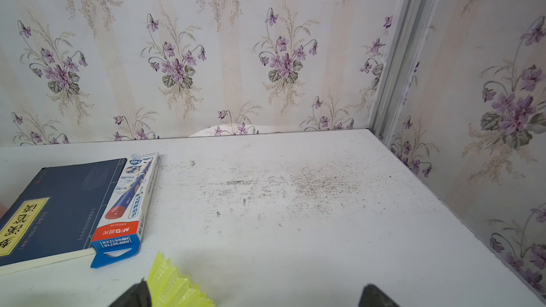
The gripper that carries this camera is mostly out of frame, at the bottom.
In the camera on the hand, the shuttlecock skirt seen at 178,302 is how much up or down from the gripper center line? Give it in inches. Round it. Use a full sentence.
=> To bring the jaws onto the shuttlecock skirt seen at 178,302 vertically in the wrist view, the gripper should travel 3 inches down.
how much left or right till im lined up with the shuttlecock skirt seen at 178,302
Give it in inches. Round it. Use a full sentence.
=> Taken left-right from the claw, the shuttlecock skirt seen at 178,302 is located 2 inches to the left.
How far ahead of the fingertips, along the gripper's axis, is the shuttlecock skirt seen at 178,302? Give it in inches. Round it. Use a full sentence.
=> Only counting the approach direction, the shuttlecock skirt seen at 178,302 is forward of the fingertip plane by 2 inches.
